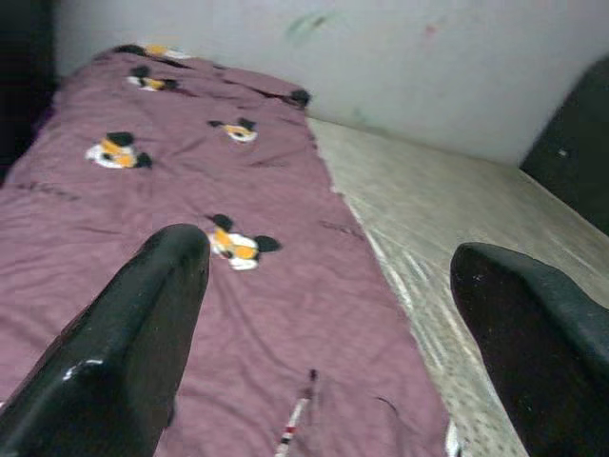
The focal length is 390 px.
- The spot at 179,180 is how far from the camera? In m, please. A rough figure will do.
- 0.75 metres
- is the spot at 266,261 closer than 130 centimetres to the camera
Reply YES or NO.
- YES
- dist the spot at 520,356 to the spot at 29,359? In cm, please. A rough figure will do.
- 48 centimetres
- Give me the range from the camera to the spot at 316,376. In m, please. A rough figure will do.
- 0.43 metres
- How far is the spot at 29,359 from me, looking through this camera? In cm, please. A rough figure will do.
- 40 centimetres
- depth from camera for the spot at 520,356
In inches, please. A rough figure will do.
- 3 inches
